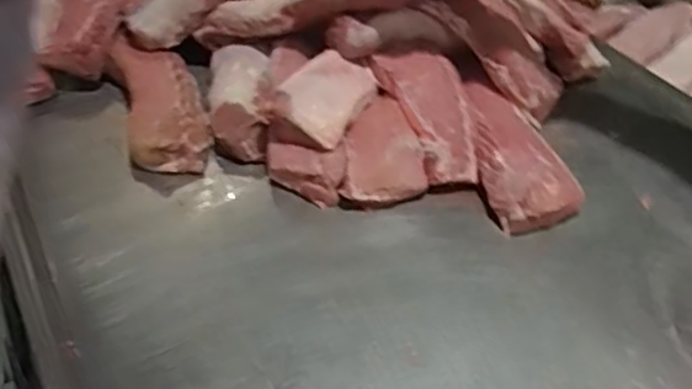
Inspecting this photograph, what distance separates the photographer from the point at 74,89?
4.081ft

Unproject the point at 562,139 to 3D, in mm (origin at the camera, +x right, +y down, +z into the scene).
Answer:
(366, -93, 1188)

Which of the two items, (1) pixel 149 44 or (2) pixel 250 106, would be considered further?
(1) pixel 149 44

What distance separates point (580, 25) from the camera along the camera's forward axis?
1.228 metres

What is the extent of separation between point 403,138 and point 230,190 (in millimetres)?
277

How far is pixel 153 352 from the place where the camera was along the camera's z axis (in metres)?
0.853

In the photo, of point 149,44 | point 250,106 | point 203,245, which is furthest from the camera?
point 149,44

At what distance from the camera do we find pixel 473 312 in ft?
2.973

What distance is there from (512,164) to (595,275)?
8.03 inches

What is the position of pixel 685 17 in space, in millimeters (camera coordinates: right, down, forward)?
(816, -425, 1688)

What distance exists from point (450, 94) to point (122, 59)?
0.582 m

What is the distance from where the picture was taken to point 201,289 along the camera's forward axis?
924mm

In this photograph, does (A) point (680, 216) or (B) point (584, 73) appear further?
(B) point (584, 73)

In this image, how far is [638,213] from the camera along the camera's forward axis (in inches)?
42.07

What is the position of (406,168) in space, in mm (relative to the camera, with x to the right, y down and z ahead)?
(93, -40, 1066)

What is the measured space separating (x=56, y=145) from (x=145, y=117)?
0.147 m

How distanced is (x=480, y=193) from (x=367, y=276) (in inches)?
9.81

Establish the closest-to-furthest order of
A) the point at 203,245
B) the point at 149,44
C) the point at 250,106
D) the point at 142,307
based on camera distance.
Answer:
the point at 142,307 < the point at 203,245 < the point at 250,106 < the point at 149,44

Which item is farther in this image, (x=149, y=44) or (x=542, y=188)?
(x=149, y=44)

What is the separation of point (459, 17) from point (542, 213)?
0.357 meters

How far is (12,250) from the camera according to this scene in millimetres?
912

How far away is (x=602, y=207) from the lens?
108.2cm

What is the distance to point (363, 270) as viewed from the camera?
3.143 ft
